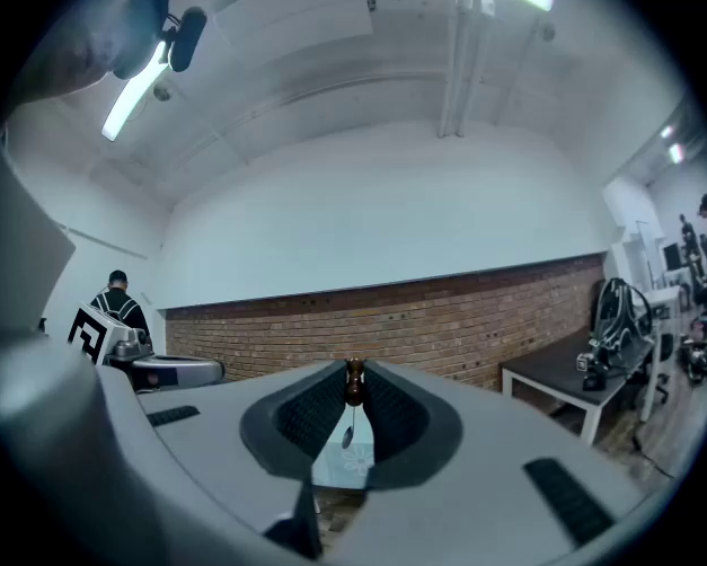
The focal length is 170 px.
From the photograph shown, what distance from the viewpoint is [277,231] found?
1.29 meters

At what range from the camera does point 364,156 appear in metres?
1.28

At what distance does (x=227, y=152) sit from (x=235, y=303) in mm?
1808

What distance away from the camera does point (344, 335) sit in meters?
1.18

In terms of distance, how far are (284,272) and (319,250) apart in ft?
1.01

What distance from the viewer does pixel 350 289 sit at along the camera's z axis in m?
1.11

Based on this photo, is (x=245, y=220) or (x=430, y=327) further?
(x=245, y=220)

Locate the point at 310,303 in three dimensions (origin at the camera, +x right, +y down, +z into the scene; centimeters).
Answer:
(-32.7, 16.0, 127.0)

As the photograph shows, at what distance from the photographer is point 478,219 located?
1002 millimetres

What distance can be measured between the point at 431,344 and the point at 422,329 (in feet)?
0.39

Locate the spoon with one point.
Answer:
[347,438]

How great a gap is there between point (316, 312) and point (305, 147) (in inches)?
65.61

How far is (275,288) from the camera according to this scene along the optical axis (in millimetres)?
1195

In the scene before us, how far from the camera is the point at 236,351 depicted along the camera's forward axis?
4.353ft

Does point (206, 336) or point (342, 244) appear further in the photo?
point (206, 336)

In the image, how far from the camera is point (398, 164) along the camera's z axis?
1202 mm

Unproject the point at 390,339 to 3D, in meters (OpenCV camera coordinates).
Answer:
(0.253, 0.388, 1.111)

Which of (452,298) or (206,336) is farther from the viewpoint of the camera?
(206,336)
